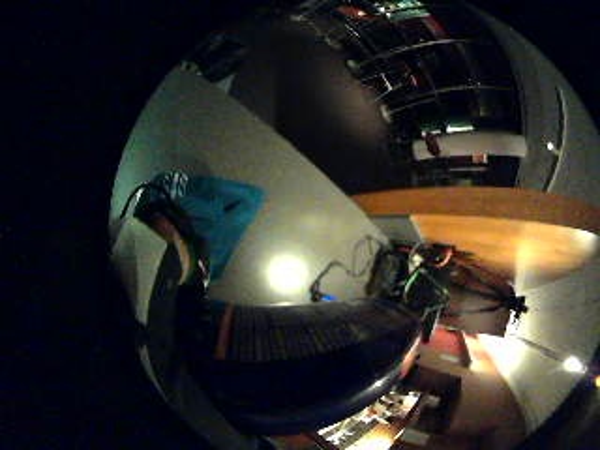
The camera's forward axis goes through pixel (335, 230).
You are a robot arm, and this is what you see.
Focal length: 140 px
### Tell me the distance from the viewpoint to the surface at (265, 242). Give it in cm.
Close to 39.2cm.

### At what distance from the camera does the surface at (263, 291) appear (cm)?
37.4cm or so.

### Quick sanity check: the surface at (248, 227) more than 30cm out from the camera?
Yes.

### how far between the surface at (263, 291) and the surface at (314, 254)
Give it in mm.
~213mm

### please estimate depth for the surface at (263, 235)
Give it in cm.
Around 39.1cm.

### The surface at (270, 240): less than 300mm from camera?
No.

